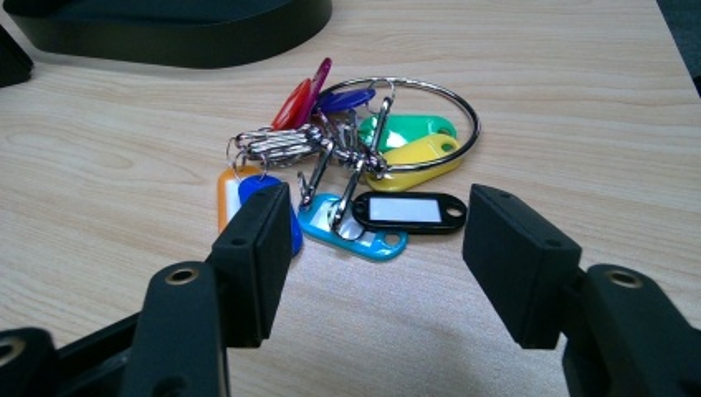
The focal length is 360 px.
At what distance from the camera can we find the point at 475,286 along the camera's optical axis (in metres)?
0.13

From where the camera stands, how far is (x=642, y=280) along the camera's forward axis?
0.207ft

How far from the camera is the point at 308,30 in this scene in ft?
0.85

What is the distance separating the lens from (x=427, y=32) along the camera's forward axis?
0.834 ft

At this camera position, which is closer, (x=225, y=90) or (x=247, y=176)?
(x=247, y=176)

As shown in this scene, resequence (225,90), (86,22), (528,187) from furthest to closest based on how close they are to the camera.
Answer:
1. (86,22)
2. (225,90)
3. (528,187)

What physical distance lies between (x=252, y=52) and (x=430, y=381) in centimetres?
22.6

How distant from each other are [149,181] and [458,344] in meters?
0.16

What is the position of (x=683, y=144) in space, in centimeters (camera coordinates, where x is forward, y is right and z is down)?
(16.2, 15.1, -2.4)

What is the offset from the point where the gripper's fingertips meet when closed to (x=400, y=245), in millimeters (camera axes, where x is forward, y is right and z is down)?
(27, 11, 12)

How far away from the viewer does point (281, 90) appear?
225 millimetres

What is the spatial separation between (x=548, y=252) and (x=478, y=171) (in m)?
0.10

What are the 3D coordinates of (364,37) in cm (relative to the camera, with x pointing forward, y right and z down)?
(25.9, 1.1, -11.6)

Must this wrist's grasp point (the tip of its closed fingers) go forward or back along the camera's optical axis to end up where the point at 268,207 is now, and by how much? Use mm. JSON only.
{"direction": "back", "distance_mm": 26}

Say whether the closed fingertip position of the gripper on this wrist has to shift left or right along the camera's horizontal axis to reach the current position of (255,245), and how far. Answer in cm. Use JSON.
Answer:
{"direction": "left", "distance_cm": 2.7}

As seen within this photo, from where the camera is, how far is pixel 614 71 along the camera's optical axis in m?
0.20

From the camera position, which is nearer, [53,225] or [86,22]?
[53,225]

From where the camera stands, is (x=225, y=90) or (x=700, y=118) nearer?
(x=700, y=118)

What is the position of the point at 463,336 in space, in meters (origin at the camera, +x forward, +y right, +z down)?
(0.118, 0.038, 0.046)

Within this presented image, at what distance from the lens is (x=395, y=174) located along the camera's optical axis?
15.8cm

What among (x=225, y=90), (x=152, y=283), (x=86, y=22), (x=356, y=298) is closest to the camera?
(x=152, y=283)

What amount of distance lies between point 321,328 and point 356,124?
0.322 ft

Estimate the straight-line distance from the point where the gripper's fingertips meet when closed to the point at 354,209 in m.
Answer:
0.04

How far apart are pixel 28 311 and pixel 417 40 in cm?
25.5

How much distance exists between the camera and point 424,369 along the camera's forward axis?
0.372 feet

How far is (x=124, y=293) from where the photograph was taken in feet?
0.47

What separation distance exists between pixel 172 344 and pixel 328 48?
0.24 m
